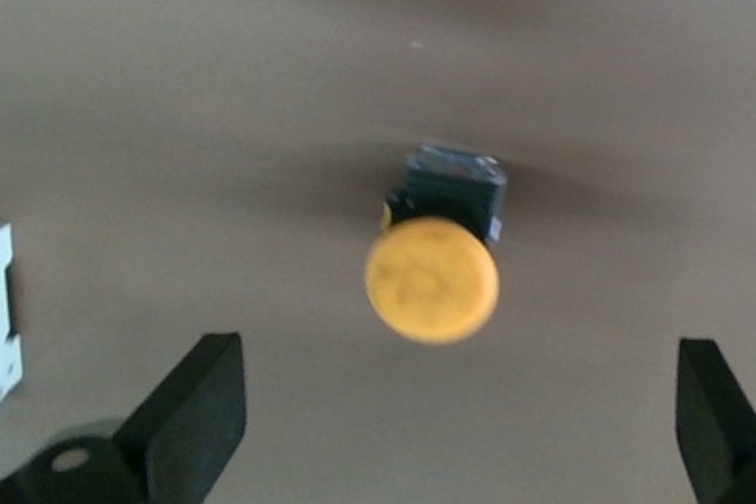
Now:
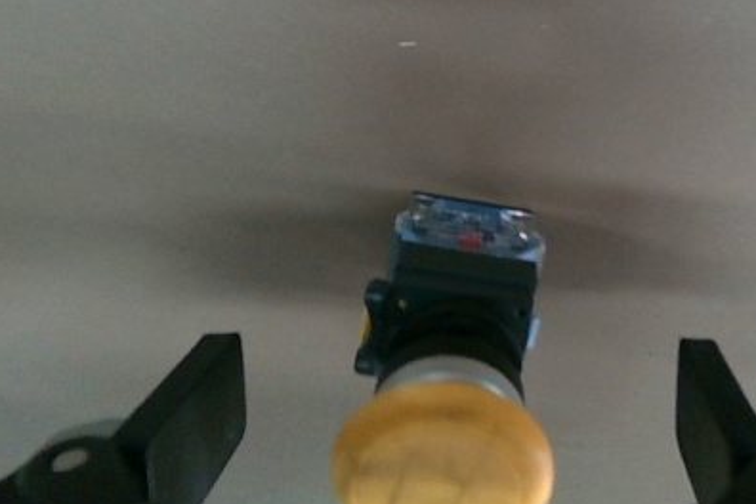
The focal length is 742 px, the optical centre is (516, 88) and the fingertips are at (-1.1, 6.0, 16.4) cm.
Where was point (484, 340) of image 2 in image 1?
[461, 218]
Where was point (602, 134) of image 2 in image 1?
[547, 107]
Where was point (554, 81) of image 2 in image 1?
[515, 71]
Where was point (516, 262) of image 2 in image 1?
[487, 183]
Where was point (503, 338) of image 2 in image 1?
[473, 221]
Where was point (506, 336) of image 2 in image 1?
[476, 221]
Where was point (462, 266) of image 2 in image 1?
[450, 183]
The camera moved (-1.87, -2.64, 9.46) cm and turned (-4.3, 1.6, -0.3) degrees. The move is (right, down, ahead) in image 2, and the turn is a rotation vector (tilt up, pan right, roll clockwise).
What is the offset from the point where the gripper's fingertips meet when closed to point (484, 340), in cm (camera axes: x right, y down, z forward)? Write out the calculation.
Match in image 1: (461, 218)
Lens distortion: small
With the camera's turn undone = (461, 218) rotated by (4.3, -1.6, 0.3) degrees = (440, 161)
Shift in y = 161 - 340 = -179 px
Pixels from centre = 161 - 88 = 73 px
Depth = (focal length * move down - pixels from centre * move ahead) / shift = (742 * (-2.64) - 73 * 9.46) / (-179) = (-1958.88 - 690.58) / (-179) = -2649.46 / (-179) = 14.8 cm
Right of the camera = (x - centre x) * depth / focal length = (484 - 516) * 14.8 / 742 = -0.6 cm
Down from the camera = (y - centre y) * depth / focal length = (340 - 88) * 14.8 / 742 = 5.0 cm
Offset = (right, down, depth) - fingertips = (-0.6, 5.0, 14.8) - (-1.1, 6.0, 16.4) = (0.5, -1.0, -1.6) cm
Is that point where the fingertips would close? maybe
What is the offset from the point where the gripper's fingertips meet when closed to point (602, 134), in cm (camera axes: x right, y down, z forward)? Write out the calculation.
Match in image 1: (547, 107)
Lens distortion: small
With the camera's turn undone = (547, 107) rotated by (4.3, -1.6, 0.3) degrees = (526, 51)
Shift in y = 51 - 134 = -83 px
Pixels from centre = 51 - 88 = -37 px
Depth = (focal length * move down - pixels from centre * move ahead) / shift = (742 * (-2.64) - (-37) * 9.46) / (-83) = (-1958.88 - (-350.02)) / (-83) = -1608.86 / (-83) = 19.4 cm
Right of the camera = (x - centre x) * depth / focal length = (602 - 516) * 19.4 / 742 = 2.2 cm
Down from the camera = (y - centre y) * depth / focal length = (134 - 88) * 19.4 / 742 = 1.2 cm
Offset = (right, down, depth) - fingertips = (2.2, 1.2, 19.4) - (-1.1, 6.0, 16.4) = (3.3, -4.8, 3.0) cm
Is that point where the fingertips would close? no
